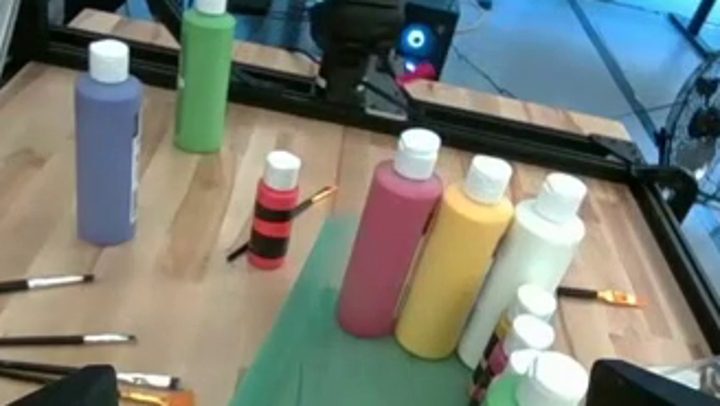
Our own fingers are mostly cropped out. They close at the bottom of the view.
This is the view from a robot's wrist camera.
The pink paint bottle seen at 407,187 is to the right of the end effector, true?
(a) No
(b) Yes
b
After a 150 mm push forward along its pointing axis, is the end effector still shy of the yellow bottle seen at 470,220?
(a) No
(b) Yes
b
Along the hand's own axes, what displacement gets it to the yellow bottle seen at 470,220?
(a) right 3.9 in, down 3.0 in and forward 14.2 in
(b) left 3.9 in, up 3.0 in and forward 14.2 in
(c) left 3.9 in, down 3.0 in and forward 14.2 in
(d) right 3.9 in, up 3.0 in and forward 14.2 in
a
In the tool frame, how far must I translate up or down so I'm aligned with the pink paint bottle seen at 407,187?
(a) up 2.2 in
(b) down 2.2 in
b
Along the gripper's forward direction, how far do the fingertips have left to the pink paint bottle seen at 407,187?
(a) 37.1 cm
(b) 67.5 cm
a
